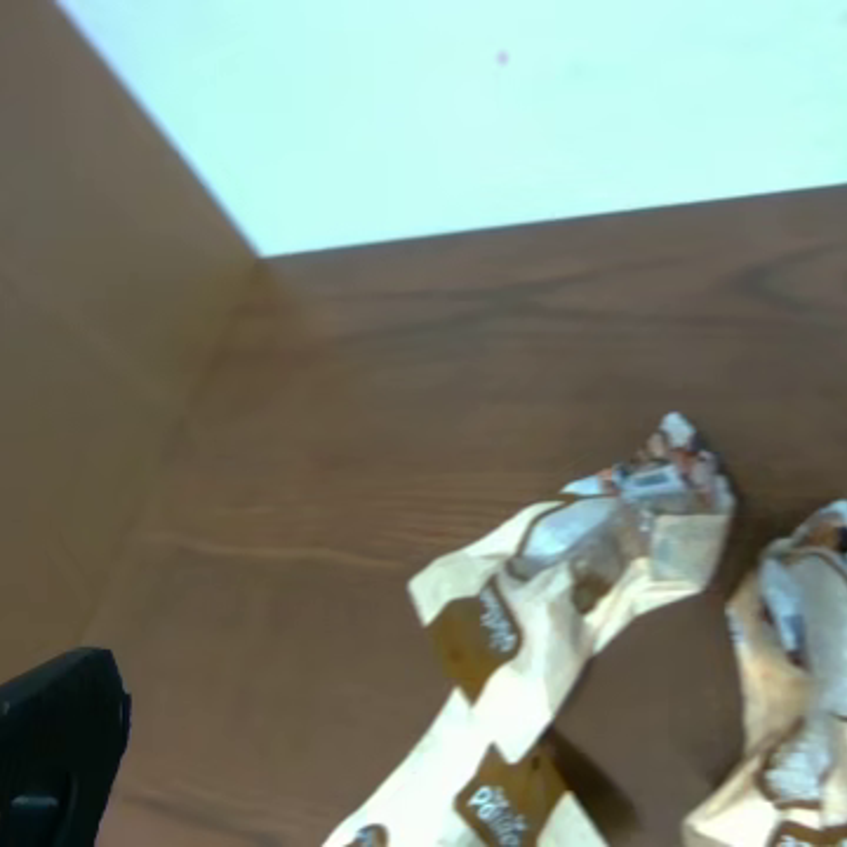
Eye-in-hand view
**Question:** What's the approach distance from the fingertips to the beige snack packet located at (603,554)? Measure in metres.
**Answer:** About 0.32 metres.

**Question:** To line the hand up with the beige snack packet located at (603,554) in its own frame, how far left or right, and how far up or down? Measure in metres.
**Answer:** 0.07 metres right, 0.21 metres down.

